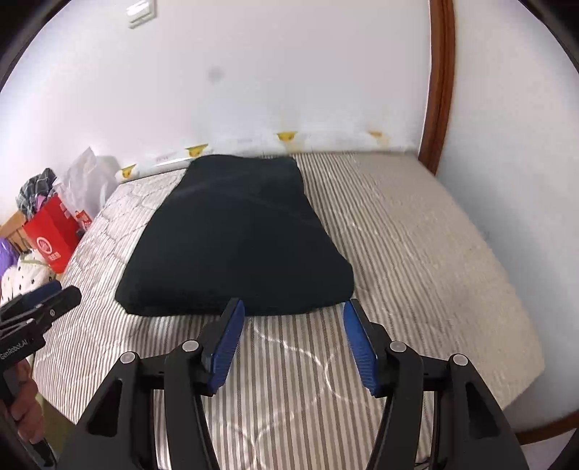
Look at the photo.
the depth at the wall at <290, 72>? [m] Leave out the unit. -> 0.428
Please tell me whether the spot at <121, 115> or the spot at <201, 346> is farther from the camera. -> spot at <121, 115>
What's the z-distance of the spot at <177, 274> from the camera? [m] Leave out the unit. -> 0.218
need distance the spot at <135, 170> to the wall at <290, 72>
[m] Leave out the unit. -> 0.499
